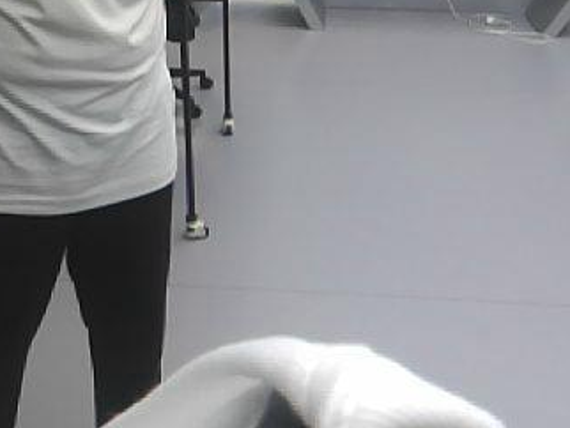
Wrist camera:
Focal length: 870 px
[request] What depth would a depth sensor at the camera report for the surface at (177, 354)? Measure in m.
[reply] In camera coordinates, the surface at (177, 354) has a depth of 2.09 meters.
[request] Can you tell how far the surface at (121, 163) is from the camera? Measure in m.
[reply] Relative to the camera, the surface at (121, 163) sits at a depth of 1.26 meters.
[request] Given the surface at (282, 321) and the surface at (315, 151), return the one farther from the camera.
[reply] Of the surface at (282, 321) and the surface at (315, 151), the more distant from the viewpoint is the surface at (315, 151).
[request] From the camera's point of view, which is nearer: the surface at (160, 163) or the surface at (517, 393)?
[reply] Checking the surface at (160, 163) against the surface at (517, 393), the one with less depth is the surface at (160, 163).
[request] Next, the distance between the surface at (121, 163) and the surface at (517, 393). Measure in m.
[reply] The distance from the surface at (121, 163) to the surface at (517, 393) is 1.17 meters.
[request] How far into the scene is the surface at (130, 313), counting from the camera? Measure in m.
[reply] The surface at (130, 313) lies at roughly 1.44 meters from the camera.
